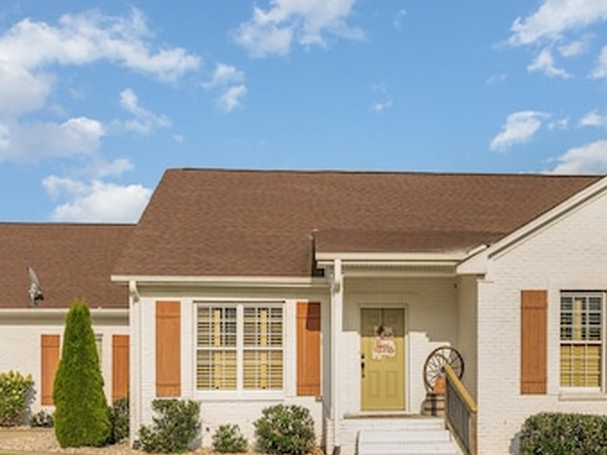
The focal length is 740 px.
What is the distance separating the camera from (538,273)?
41.1ft

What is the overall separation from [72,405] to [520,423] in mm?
8238

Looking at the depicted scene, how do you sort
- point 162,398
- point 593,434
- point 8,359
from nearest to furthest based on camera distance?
point 593,434
point 162,398
point 8,359

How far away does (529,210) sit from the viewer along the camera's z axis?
1656cm

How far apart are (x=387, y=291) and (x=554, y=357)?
355 centimetres

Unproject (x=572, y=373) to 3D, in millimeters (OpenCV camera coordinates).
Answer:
(4660, 2535, 12431)

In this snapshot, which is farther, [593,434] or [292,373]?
[292,373]

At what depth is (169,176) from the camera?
1812cm

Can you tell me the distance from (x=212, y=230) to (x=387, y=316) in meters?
4.12

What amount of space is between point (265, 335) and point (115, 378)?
199 inches

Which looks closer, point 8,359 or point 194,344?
point 194,344

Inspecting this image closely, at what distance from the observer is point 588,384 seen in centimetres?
1241

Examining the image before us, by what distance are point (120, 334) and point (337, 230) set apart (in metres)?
5.98

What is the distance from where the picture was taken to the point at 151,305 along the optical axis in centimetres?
1426

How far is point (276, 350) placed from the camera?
47.0 feet

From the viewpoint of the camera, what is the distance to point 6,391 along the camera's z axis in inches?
683

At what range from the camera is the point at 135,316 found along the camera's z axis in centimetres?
1429

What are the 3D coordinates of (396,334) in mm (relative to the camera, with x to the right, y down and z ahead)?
(1860, 2127, 14588)

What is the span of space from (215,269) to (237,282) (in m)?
0.51

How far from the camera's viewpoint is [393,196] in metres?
17.3

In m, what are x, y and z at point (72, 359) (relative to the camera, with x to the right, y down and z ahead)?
(-4.38, 2.52, 14.49)

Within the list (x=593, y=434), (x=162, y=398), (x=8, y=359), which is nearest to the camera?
(x=593, y=434)

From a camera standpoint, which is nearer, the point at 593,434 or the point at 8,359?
the point at 593,434
